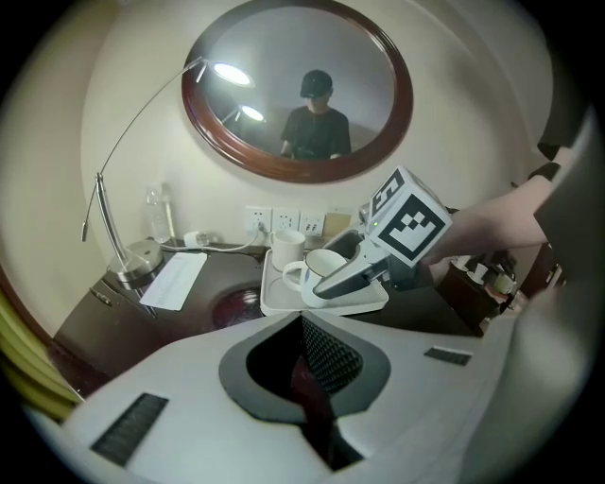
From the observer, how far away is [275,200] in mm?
469

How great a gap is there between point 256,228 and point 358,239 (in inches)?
13.63

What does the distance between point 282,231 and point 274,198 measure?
0.459 ft

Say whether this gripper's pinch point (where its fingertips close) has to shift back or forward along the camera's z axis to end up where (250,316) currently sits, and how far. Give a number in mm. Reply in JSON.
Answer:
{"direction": "forward", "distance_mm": 155}

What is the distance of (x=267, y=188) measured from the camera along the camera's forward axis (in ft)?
1.469

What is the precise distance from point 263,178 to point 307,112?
248 millimetres

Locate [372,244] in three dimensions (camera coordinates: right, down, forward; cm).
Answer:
(8.9, 0.7, 16.4)

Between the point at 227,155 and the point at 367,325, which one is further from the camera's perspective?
the point at 227,155

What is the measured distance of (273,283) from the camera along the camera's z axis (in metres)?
0.338

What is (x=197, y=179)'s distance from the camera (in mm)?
398

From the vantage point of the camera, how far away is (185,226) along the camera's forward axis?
1.506ft

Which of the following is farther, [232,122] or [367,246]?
[232,122]

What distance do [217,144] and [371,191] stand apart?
54.1cm

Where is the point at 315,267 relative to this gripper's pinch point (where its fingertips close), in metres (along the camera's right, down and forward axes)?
(0.015, -0.008, 0.115)

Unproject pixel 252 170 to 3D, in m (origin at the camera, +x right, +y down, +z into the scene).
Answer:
(-0.144, -0.204, 0.393)

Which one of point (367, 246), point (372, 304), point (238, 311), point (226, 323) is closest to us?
point (367, 246)

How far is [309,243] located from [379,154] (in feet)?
1.360

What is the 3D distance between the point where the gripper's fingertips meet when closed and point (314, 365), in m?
0.046

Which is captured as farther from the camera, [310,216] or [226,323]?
[310,216]

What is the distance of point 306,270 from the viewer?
8.75 inches

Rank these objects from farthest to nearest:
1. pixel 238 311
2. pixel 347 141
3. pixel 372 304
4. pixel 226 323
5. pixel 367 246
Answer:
pixel 347 141 > pixel 372 304 > pixel 238 311 > pixel 226 323 > pixel 367 246

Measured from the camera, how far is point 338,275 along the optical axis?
0.176 meters

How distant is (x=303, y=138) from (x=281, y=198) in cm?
20.3

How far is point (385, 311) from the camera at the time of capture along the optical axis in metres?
0.313

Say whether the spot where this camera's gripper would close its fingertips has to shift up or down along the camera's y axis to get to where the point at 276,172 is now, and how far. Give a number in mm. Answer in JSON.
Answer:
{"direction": "up", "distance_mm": 253}

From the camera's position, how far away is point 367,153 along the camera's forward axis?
0.413 metres

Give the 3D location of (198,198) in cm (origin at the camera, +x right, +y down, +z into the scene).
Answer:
(-35.5, -13.8, 42.7)
